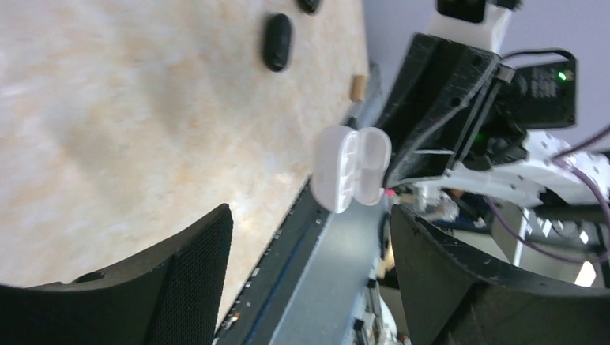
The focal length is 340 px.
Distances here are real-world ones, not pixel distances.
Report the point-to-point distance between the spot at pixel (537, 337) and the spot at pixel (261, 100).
14.8 inches
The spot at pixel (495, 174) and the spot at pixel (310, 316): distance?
15.4 inches
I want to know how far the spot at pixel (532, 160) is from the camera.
15.8 inches
